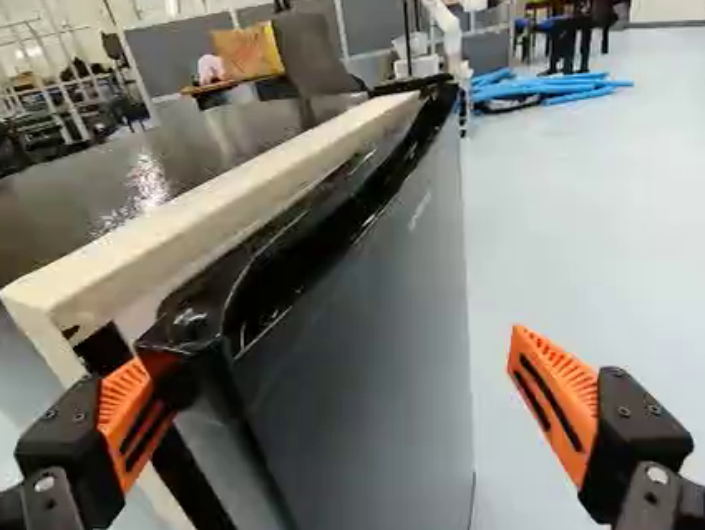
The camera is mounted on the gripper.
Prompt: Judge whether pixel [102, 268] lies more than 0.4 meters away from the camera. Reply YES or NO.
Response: NO.

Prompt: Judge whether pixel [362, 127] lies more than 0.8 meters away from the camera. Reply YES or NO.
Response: NO.

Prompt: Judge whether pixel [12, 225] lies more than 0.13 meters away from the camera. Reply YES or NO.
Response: YES.

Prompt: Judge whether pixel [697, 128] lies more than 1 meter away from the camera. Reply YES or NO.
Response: YES.

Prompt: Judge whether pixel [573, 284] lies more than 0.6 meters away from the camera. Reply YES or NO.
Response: YES.

